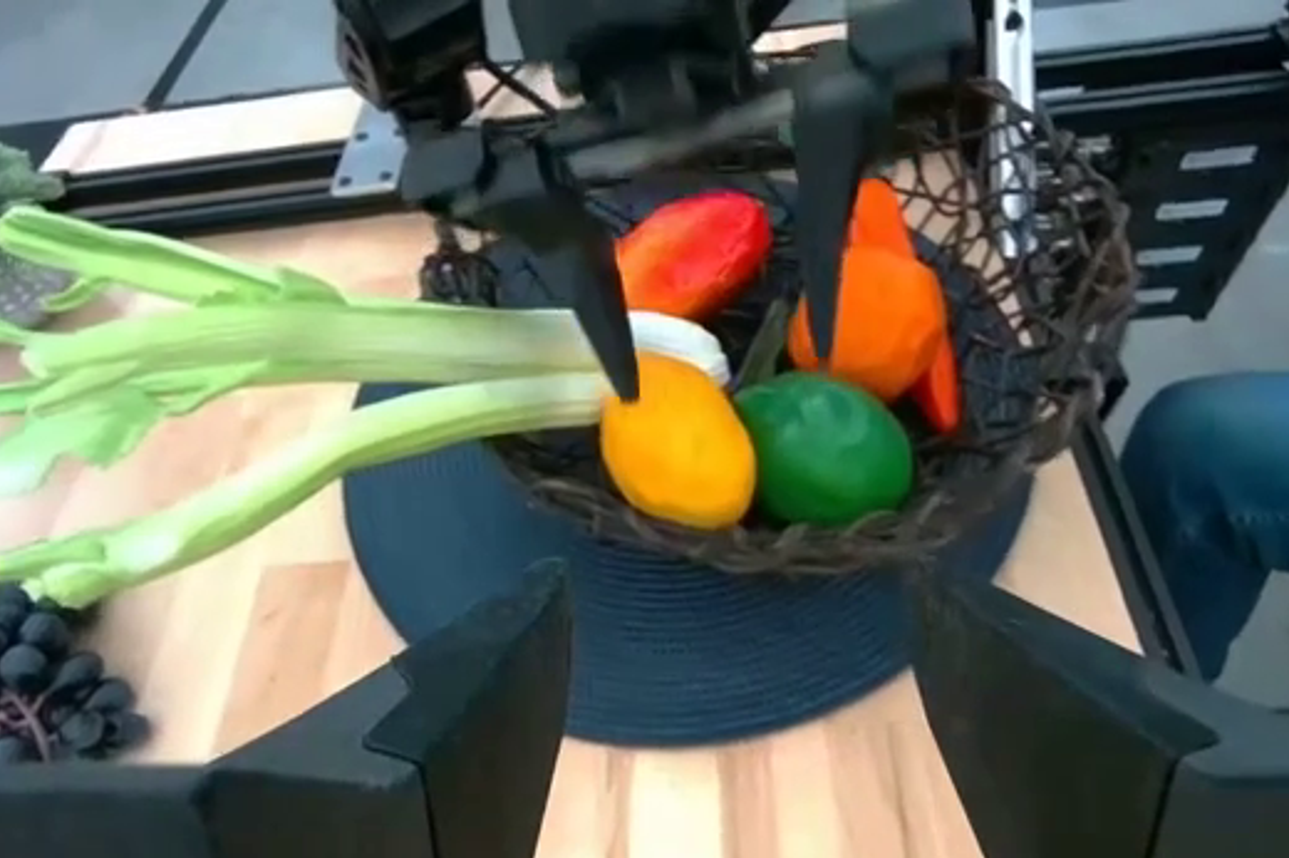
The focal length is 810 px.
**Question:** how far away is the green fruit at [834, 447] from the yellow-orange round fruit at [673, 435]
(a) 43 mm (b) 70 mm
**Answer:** b

